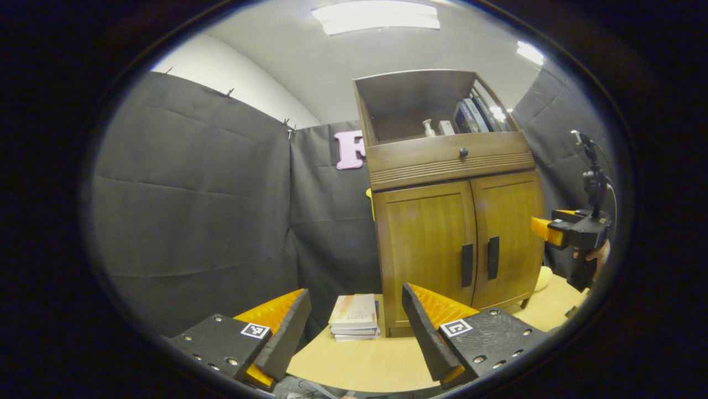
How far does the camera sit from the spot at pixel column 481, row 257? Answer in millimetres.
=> 304 mm
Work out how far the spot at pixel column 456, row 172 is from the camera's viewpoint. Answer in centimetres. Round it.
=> 33 cm
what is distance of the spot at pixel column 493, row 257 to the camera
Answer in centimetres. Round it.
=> 28 cm
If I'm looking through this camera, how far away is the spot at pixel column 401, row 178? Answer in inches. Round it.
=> 14 in
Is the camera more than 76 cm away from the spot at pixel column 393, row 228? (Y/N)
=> N
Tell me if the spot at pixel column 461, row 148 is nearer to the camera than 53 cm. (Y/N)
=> Y
